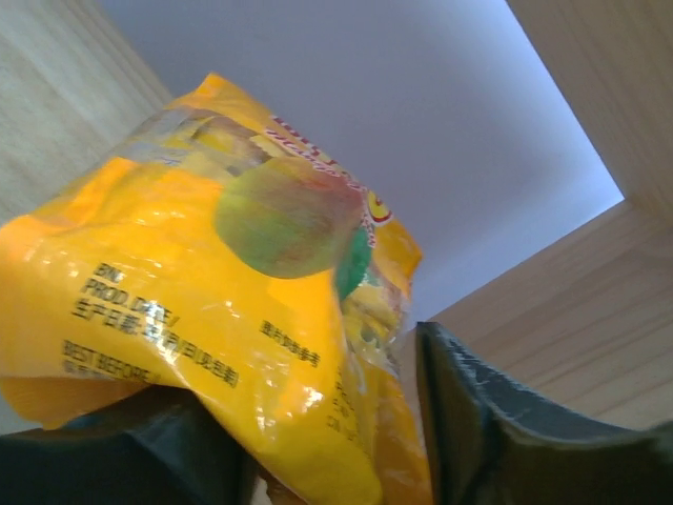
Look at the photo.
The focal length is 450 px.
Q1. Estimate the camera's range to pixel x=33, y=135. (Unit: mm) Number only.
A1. 186

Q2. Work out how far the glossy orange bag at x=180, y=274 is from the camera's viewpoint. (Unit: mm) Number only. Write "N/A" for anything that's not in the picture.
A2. 91

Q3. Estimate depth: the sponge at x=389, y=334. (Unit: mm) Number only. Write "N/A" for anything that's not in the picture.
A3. N/A

